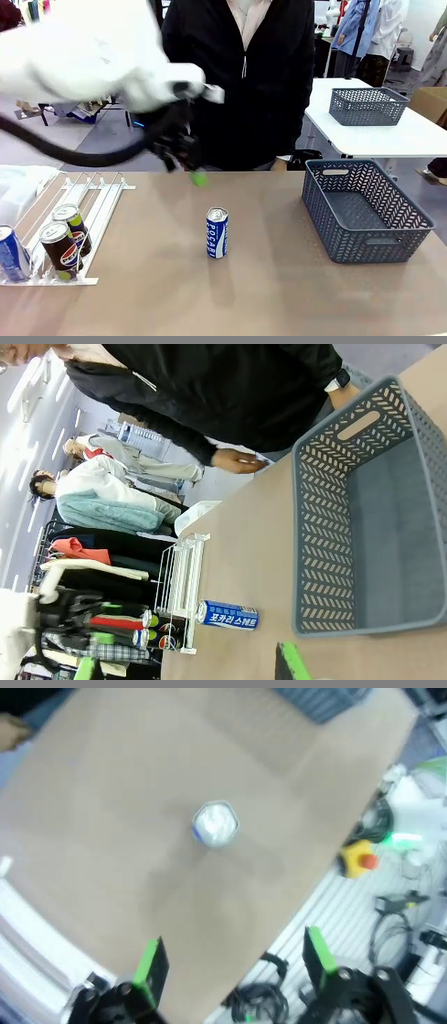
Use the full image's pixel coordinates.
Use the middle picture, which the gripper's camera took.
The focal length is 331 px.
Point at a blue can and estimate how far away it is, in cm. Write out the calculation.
Position in the image: (229, 615)
Edges: (226, 627), (229, 603)
Size in pixels = sqrt((229 - 226)^2 + (627 - 603)^2) = 24 px
Real size: about 5.3 cm
Depth = focal length * real size / size in pixels = 331 * 5.3 / 24 = 73.1 cm
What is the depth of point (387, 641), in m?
0.401
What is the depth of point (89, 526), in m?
1.661
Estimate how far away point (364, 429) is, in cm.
44.7
